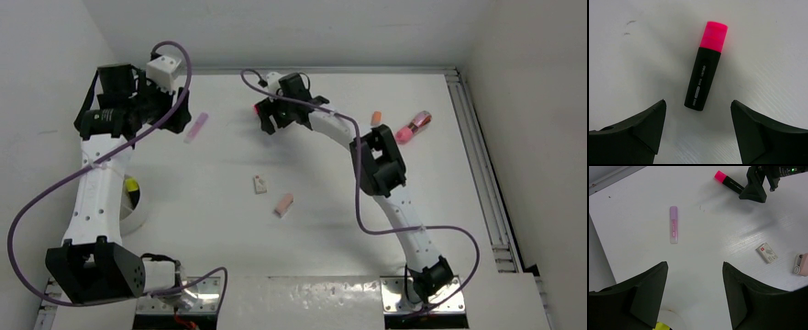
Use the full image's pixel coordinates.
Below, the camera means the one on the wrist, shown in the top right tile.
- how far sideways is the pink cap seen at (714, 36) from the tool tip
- Right 1.8 cm.
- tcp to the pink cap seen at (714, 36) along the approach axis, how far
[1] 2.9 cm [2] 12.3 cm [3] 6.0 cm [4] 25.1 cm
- [3]
